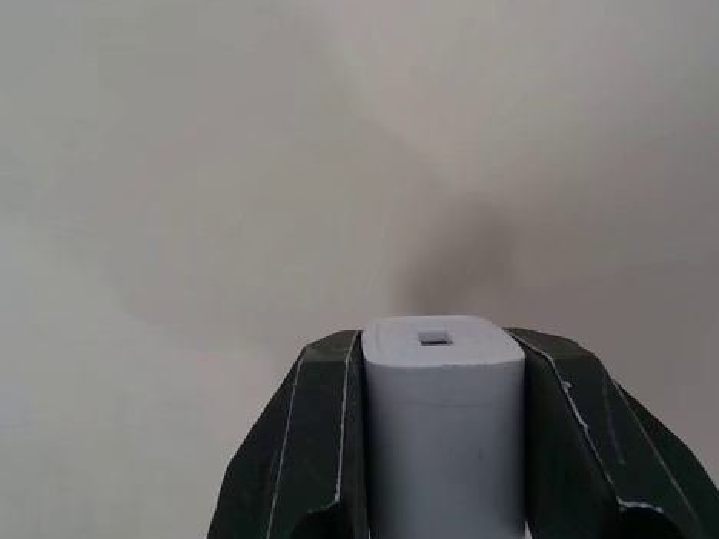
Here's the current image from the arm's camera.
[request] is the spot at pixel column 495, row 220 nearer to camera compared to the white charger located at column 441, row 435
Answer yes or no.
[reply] No.
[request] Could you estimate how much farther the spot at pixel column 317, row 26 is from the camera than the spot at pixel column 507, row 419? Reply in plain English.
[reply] Estimated 4.4 cm.
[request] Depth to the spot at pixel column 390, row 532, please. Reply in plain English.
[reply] I'd say 7.7 cm.
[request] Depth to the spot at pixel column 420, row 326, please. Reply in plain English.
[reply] It's 9.2 cm away.
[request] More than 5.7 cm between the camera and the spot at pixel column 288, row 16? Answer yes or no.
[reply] Yes.
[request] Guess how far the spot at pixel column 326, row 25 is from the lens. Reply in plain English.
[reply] Approximately 12.0 cm.
